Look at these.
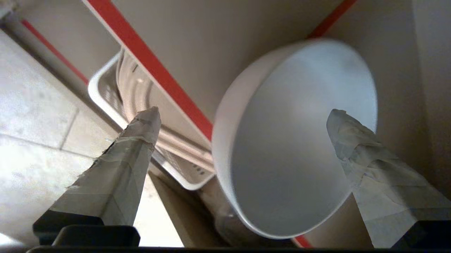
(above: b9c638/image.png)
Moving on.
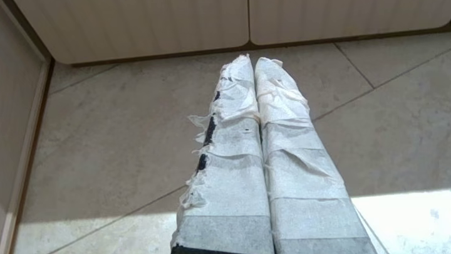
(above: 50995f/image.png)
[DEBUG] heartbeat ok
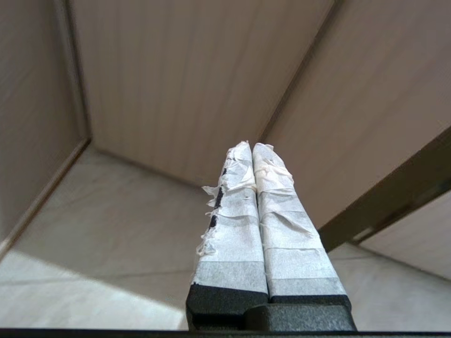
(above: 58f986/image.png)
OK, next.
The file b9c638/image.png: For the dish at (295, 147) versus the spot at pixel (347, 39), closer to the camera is the dish at (295, 147).
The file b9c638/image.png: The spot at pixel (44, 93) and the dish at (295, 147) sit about 577 millimetres from each other.
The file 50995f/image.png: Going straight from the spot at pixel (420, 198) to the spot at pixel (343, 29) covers 360 millimetres.
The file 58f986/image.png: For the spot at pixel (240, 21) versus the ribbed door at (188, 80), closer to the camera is the spot at pixel (240, 21).
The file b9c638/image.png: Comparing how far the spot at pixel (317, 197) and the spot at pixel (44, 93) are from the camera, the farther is the spot at pixel (44, 93).
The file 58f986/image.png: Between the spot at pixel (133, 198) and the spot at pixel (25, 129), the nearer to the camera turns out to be the spot at pixel (25, 129).
